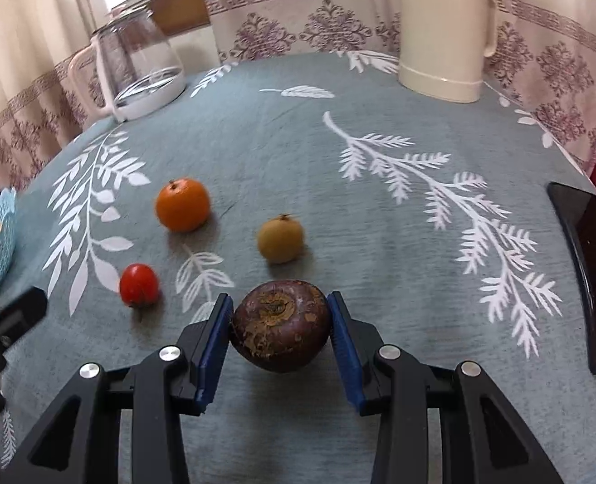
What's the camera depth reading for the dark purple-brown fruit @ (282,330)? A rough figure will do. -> approximately 10 cm
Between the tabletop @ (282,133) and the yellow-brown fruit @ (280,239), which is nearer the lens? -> the yellow-brown fruit
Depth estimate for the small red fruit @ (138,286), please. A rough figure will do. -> approximately 14 cm
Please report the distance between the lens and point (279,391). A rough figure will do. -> approximately 12 cm
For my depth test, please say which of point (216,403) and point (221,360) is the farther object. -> point (216,403)
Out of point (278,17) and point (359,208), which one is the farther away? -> point (278,17)
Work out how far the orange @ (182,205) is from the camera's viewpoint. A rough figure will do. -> approximately 18 cm
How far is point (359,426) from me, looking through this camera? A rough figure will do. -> approximately 10 cm
